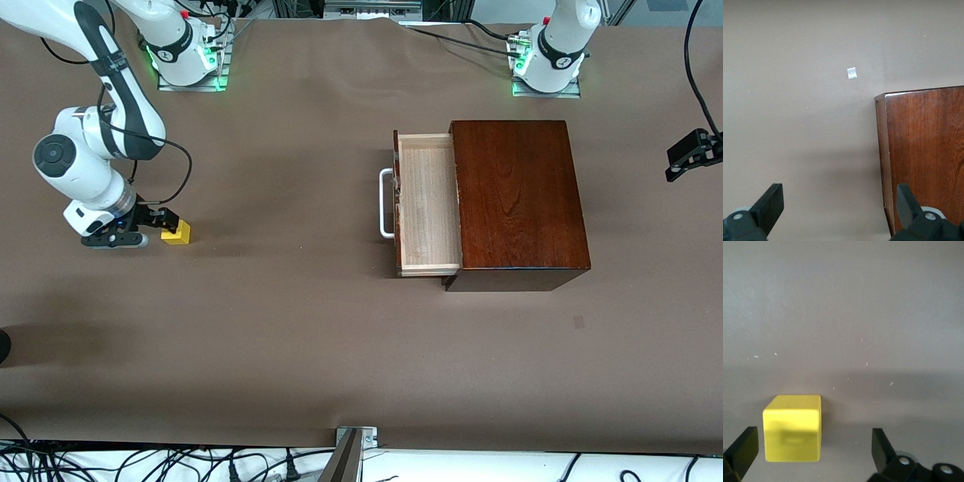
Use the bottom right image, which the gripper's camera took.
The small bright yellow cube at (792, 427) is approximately 0.053 m in width.
